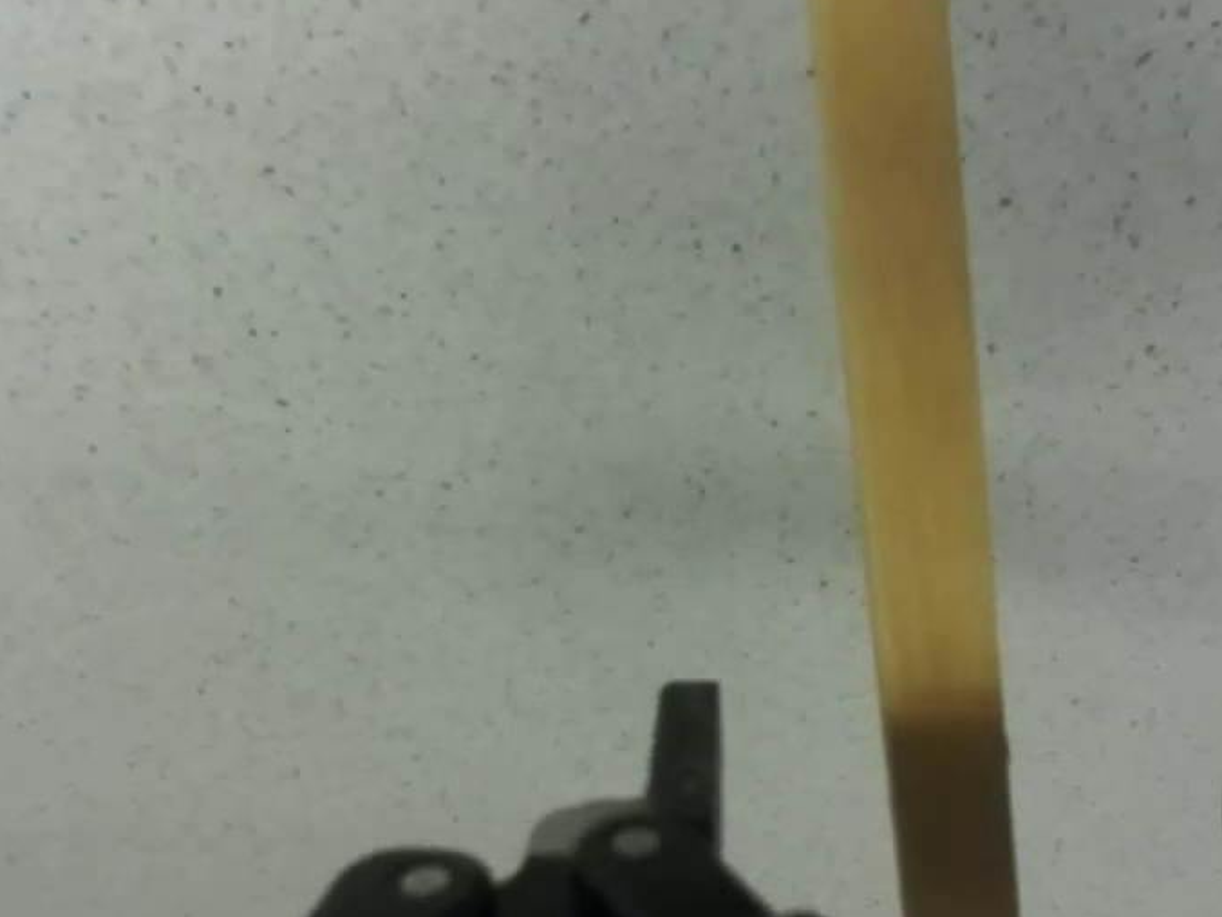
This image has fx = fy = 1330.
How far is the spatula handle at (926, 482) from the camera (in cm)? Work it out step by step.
Actual span ≈ 1.4 cm
Endpoints: (857, 489), (985, 478)
Span in pixels = √((985 - 857)² + (489 - 478)²) = 128 px
Depth = focal length · actual span / span in pixels = 1330 · 1.4 / 128 = 14.5 cm
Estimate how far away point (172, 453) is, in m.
0.30
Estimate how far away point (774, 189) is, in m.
0.27
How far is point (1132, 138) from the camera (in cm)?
26.3
